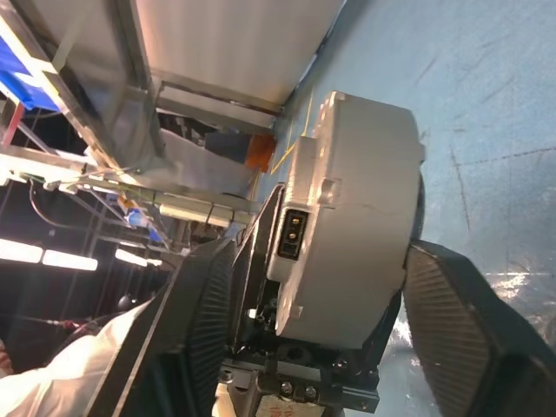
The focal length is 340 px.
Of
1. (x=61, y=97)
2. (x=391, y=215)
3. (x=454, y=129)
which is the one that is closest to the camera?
(x=391, y=215)

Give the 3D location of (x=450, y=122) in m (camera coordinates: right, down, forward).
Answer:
(0.123, -0.061, 0.240)

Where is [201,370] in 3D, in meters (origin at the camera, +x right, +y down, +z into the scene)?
(-0.015, 0.032, 0.069)

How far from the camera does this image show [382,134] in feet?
0.311

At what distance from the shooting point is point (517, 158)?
0.177m

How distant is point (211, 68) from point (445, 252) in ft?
3.189

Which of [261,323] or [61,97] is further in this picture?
[61,97]

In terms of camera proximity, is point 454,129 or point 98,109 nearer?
point 454,129

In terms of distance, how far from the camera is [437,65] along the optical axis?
28.0cm

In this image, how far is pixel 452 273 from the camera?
0.246 ft

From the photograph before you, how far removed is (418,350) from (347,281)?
0.92 inches

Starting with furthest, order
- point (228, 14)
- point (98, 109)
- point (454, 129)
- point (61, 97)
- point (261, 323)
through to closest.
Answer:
point (228, 14) > point (98, 109) > point (61, 97) > point (454, 129) > point (261, 323)

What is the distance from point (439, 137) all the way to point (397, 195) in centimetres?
19.1

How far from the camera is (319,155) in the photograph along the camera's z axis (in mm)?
96

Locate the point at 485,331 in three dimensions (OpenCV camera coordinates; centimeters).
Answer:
(3.9, 2.3, 6.3)

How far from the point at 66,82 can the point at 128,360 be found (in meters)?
0.591

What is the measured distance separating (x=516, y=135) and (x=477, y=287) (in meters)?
0.149

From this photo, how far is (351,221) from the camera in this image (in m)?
0.086

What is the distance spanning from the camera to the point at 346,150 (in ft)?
0.297

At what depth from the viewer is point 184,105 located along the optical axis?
1.039 meters

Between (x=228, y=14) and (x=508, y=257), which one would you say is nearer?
(x=508, y=257)

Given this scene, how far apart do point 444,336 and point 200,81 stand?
101.0 cm

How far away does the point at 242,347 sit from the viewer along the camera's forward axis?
0.110 meters
